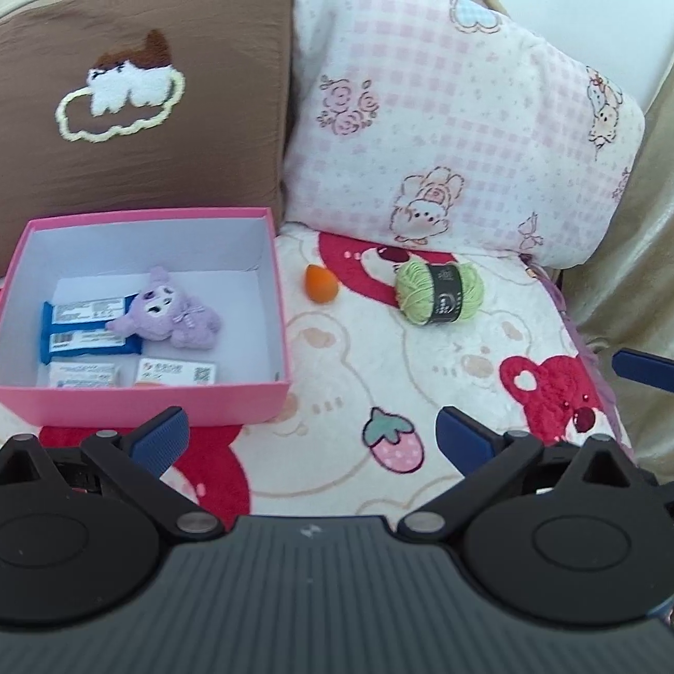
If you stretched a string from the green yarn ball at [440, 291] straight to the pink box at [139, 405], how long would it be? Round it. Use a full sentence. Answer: distance from the green yarn ball at [440, 291] to the pink box at [139, 405] is roughly 36 cm
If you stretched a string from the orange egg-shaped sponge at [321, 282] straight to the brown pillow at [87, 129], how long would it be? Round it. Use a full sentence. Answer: distance from the orange egg-shaped sponge at [321, 282] to the brown pillow at [87, 129] is roughly 34 cm
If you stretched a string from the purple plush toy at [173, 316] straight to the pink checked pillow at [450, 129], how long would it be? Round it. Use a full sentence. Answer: distance from the purple plush toy at [173, 316] to the pink checked pillow at [450, 129] is roughly 41 cm
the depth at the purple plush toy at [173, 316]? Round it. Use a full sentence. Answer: The z-distance from the camera to the purple plush toy at [173, 316] is 40 cm.
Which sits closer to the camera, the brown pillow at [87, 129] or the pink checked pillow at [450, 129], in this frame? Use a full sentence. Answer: Comparing how far the brown pillow at [87, 129] and the pink checked pillow at [450, 129] are from the camera, the nearer is the brown pillow.
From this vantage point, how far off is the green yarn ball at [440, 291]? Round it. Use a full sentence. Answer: The green yarn ball at [440, 291] sits 46 cm from the camera.
